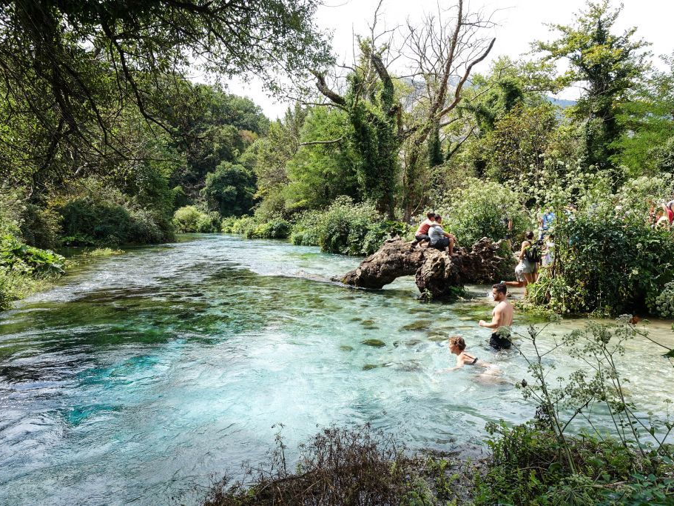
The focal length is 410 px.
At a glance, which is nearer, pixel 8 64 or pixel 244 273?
pixel 8 64

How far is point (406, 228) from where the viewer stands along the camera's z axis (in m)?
21.0

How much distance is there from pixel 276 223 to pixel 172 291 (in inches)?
1090

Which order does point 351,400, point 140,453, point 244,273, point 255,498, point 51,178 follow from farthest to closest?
point 244,273 > point 51,178 > point 351,400 > point 140,453 > point 255,498

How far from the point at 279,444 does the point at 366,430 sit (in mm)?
958

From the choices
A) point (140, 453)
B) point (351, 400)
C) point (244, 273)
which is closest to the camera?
point (140, 453)

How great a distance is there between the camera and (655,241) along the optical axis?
817 centimetres

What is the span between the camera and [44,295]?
1202cm

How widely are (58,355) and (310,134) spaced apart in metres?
31.4

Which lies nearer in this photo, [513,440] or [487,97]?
[513,440]

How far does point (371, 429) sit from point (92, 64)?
21.9ft

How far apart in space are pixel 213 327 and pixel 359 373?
4106mm

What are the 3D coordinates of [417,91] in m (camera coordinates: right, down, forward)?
(7.28, -14.51, 37.22)

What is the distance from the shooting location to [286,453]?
4.14m

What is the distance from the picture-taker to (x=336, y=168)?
103ft

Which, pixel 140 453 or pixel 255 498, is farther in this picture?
pixel 140 453

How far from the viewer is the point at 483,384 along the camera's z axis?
581cm

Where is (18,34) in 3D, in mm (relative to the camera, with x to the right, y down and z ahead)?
(-3880, -2656, 5077)

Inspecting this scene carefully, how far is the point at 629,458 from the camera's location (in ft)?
9.78

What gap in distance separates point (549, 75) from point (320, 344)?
1413 inches

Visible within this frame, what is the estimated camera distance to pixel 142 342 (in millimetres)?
7844

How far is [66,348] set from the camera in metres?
7.40

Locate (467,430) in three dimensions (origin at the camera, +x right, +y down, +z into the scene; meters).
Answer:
(1.43, 1.93, 4.50)
